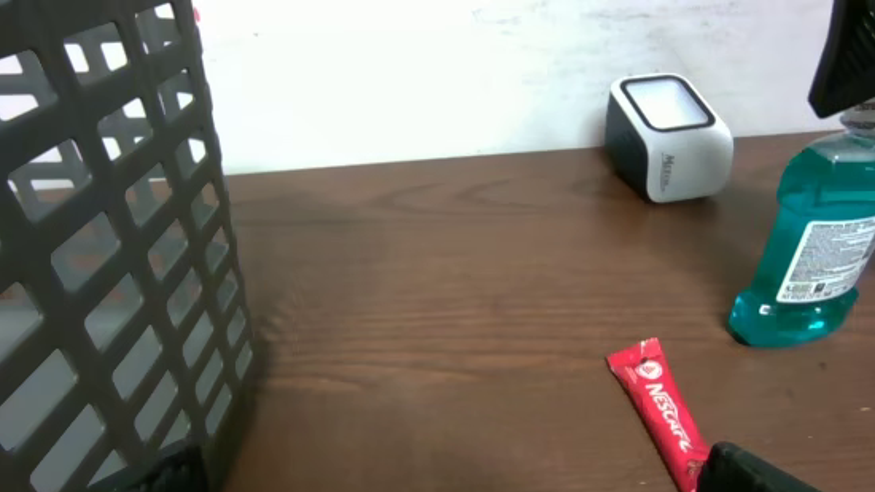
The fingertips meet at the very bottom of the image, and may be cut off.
Is the gap between the fingertips and the red sachet @ (638, 365) smaller than 10 cm? True or false?
false
